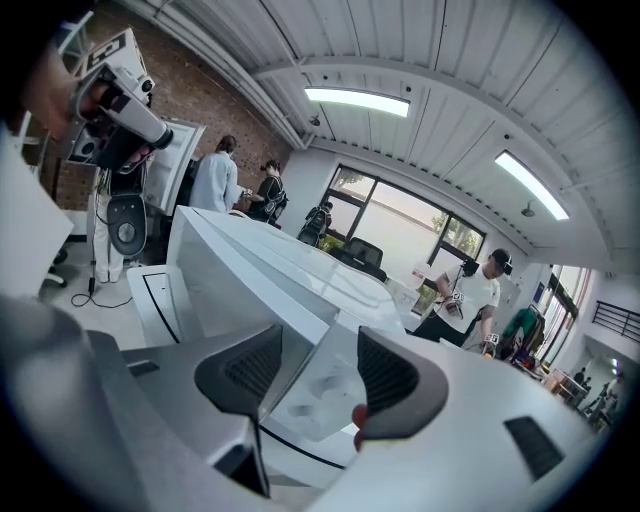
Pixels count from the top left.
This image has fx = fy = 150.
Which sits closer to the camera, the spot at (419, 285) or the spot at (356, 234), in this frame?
The spot at (419, 285) sits closer.
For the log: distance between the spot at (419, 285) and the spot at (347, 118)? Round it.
Roughly 3.1 metres.
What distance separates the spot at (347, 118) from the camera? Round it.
Approximately 2.0 metres.
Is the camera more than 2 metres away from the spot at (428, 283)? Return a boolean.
True
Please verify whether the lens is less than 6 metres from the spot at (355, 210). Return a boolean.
True
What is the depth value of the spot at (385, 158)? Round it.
Looks like 2.5 metres.
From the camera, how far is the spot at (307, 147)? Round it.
About 3.2 metres from the camera.
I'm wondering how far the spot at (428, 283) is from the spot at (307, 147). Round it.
approx 4.2 metres
